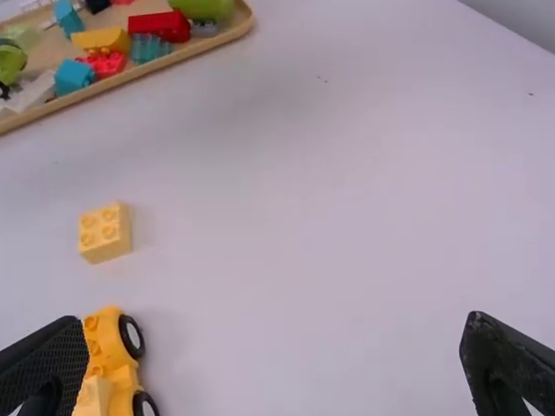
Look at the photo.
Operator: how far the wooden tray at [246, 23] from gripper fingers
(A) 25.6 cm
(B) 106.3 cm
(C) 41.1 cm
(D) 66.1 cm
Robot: C
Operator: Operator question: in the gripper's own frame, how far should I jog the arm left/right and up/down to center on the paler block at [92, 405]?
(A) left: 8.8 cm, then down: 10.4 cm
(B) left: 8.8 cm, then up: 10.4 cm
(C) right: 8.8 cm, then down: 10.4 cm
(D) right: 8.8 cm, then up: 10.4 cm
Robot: A
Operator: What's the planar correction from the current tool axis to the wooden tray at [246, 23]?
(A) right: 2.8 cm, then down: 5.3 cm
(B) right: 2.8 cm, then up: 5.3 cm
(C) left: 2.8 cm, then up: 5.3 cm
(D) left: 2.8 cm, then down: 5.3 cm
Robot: C
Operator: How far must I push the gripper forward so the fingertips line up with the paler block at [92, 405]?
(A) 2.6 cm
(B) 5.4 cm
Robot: B
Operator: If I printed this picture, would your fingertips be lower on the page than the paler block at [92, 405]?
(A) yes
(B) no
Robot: B
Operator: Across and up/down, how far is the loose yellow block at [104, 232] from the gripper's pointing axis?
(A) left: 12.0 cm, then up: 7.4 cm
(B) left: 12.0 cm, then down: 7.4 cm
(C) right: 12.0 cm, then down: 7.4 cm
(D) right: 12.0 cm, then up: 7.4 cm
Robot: B
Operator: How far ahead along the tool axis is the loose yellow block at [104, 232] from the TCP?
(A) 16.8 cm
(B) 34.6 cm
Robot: A
